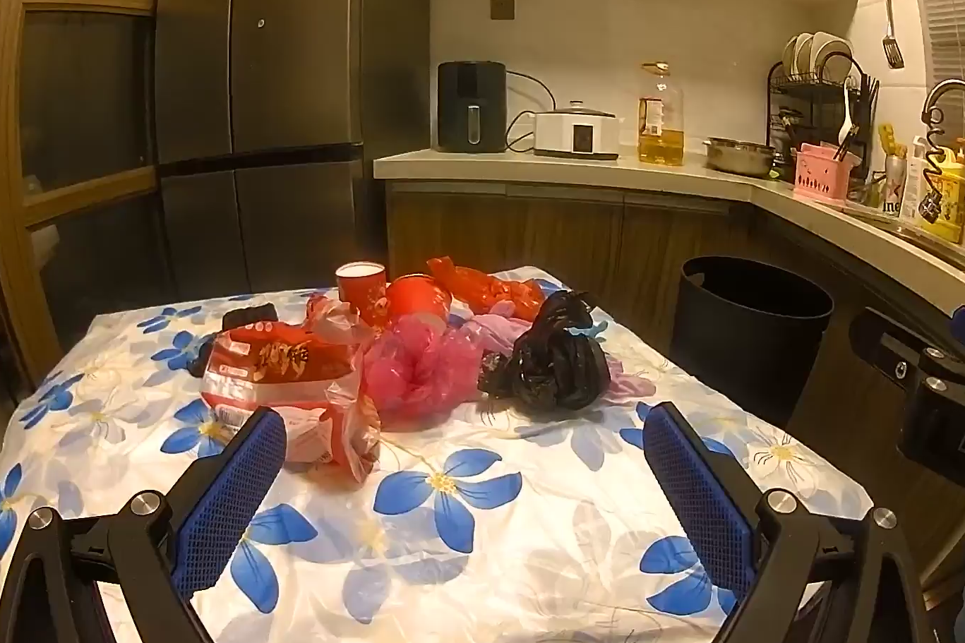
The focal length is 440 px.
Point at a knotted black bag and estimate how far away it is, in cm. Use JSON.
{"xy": [553, 359], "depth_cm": 34.4}
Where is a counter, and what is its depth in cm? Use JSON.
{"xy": [578, 169], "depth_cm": 98.1}
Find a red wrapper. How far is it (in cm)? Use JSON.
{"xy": [490, 281], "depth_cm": 50.6}
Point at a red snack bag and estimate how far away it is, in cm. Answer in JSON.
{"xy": [285, 377], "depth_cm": 28.5}
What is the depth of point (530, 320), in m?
0.46
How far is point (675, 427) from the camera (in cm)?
9.2
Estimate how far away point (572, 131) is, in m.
1.17
